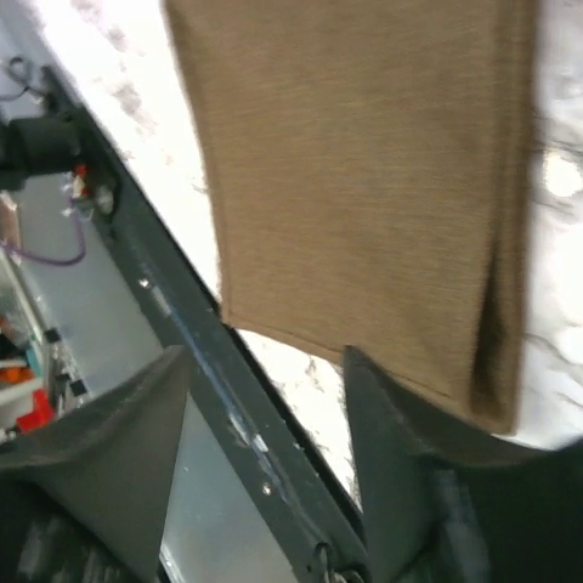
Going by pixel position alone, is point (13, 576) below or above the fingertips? below
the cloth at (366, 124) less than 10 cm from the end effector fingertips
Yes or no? no
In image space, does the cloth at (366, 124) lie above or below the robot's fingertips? above
